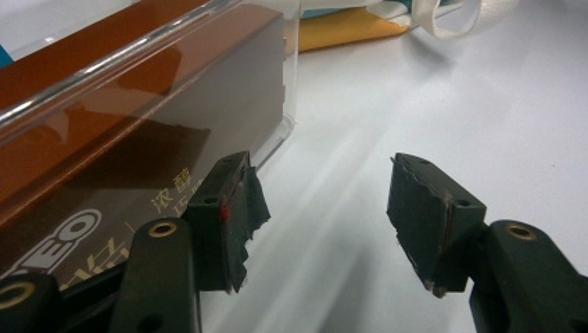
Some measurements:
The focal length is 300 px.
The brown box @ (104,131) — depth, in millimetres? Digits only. 69
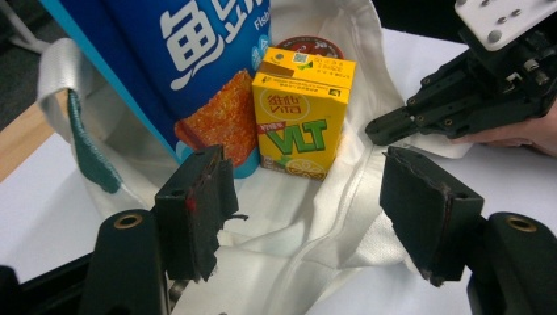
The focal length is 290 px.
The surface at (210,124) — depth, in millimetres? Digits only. 191
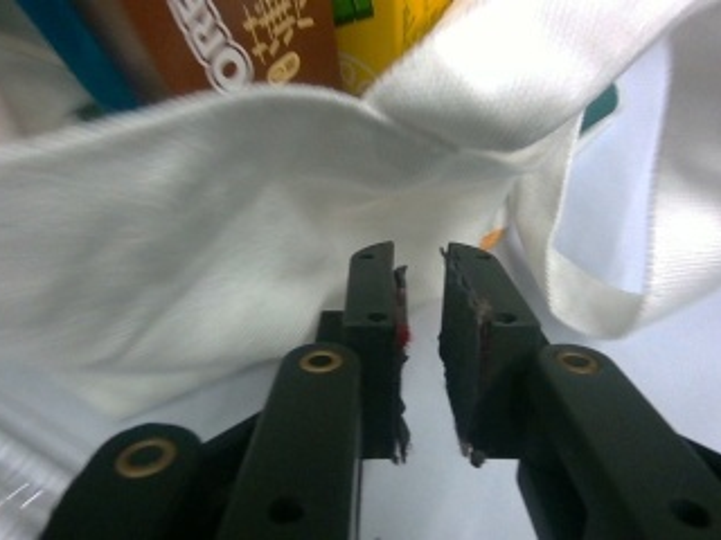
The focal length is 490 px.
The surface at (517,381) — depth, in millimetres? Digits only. 78
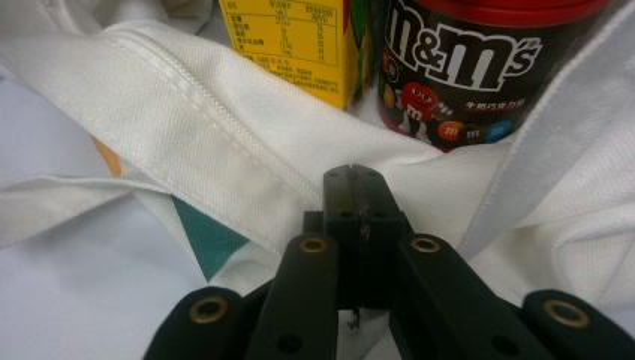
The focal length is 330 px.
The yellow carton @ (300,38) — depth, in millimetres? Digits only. 110
